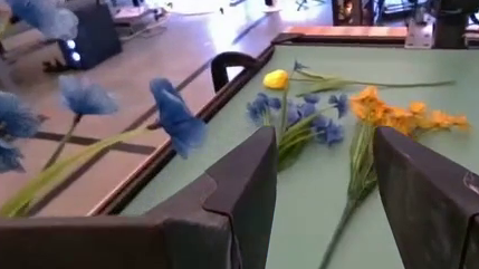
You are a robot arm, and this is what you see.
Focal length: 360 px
- Could you tell me the side and height adjustment to line the gripper up with the stem at pixel <351, 205>, in cm?
= 5.3 right and 20.3 down
- From the tips of the fingers, how far forward along the approach axis is the stem at pixel <351, 205>, in cm?
= 22.3
- How far should you strafe to line up with the blue blossom at pixel <88, 99>, in cm?
= 11.4 left
- Compute the depth of the blue blossom at pixel <88, 99> in camera coordinates. Answer in cm.
= 18.4
